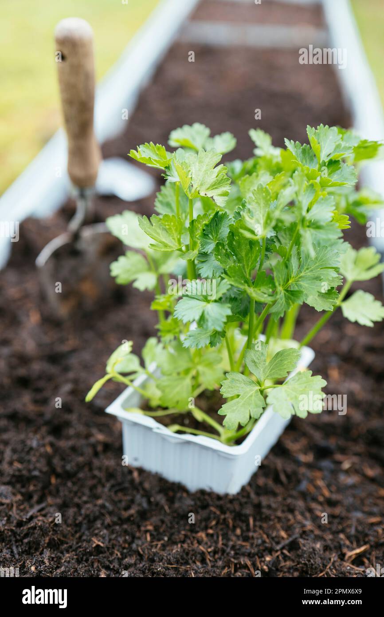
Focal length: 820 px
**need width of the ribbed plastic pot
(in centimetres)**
9.4 cm

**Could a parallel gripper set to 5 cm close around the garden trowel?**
no

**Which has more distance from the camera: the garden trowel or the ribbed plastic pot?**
the garden trowel

